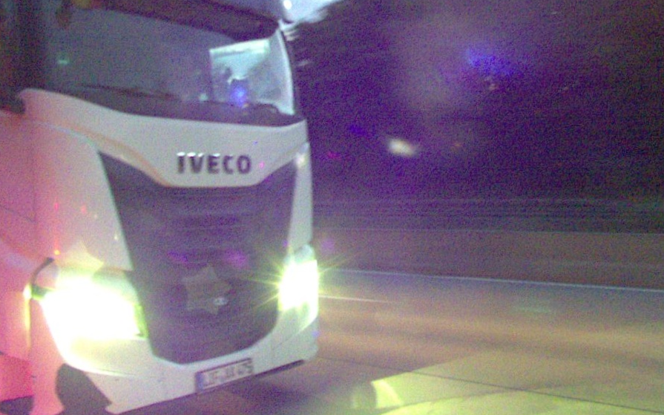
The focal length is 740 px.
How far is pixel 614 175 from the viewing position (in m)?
37.6

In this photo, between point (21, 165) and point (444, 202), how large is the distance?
3348cm

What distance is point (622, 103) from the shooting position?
3563 centimetres

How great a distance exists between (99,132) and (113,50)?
0.98m

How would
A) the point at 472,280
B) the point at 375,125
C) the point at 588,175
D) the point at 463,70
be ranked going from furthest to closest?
the point at 375,125 → the point at 463,70 → the point at 588,175 → the point at 472,280

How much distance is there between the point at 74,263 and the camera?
6.34 m

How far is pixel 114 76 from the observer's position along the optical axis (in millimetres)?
6940

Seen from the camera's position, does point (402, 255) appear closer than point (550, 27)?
Yes

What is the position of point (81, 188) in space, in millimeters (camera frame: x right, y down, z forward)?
(-2205, -163, 6341)

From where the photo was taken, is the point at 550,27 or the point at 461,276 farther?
the point at 550,27

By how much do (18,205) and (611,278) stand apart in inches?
393

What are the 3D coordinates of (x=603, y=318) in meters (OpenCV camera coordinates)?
(3.13, 1.26, 9.00)

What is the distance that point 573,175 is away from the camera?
39.6 meters

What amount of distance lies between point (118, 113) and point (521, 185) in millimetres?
35710

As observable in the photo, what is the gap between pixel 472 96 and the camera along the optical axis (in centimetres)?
4053

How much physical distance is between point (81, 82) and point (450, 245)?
9433 mm

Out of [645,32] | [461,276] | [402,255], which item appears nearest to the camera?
[461,276]

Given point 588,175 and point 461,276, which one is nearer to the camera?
point 461,276

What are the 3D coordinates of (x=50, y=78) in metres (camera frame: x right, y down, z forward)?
(-2.95, -1.31, 7.49)

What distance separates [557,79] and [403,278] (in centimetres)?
2564

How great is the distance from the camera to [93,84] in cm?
665

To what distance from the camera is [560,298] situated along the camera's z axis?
35.8ft

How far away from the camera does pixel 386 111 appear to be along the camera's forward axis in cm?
4991
